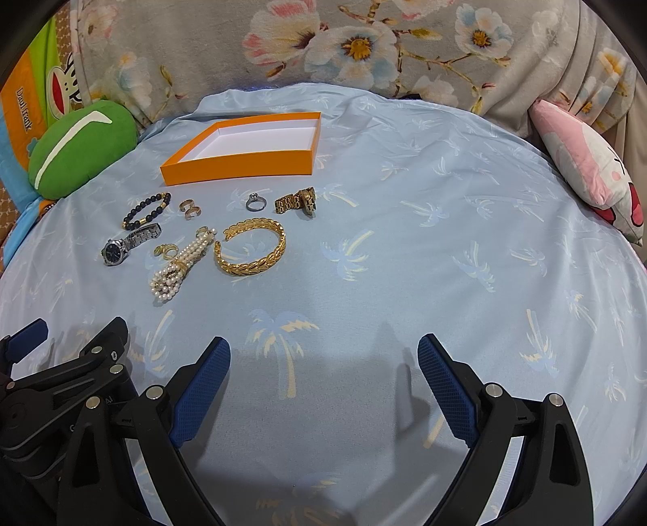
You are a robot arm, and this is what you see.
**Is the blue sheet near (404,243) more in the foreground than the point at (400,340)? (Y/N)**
N

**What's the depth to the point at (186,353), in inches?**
5.1

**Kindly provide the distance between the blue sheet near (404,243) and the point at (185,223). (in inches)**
8.1

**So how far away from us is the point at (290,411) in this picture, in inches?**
4.3

